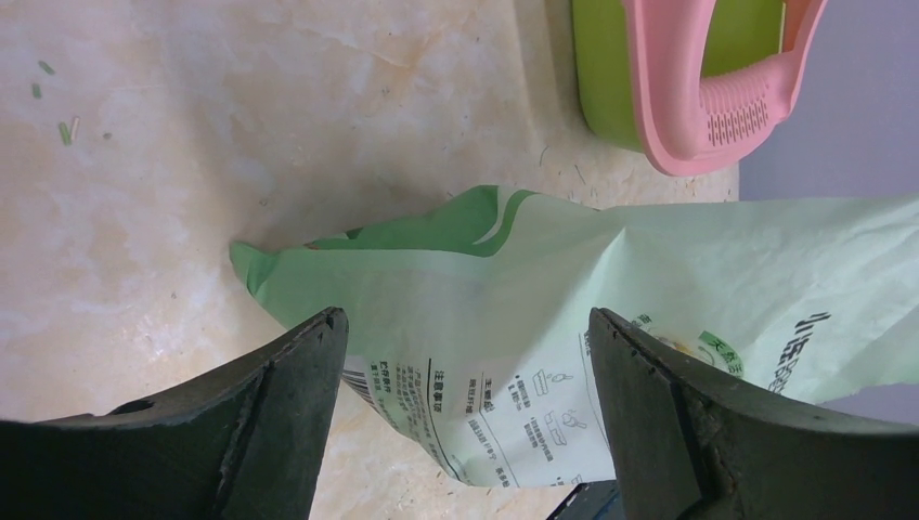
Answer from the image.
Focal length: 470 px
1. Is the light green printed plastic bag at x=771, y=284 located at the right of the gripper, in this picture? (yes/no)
yes
